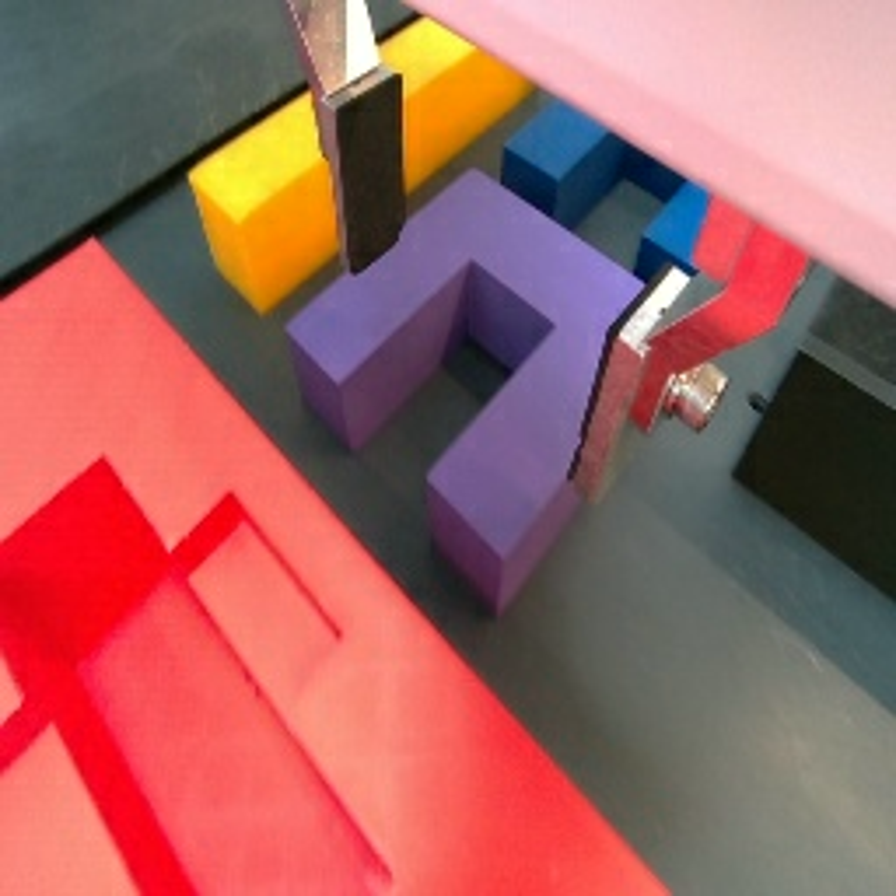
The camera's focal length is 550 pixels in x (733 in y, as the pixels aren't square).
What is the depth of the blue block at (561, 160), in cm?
25.0
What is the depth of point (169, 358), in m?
0.151
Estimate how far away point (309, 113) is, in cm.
24.0
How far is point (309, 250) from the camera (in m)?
0.241
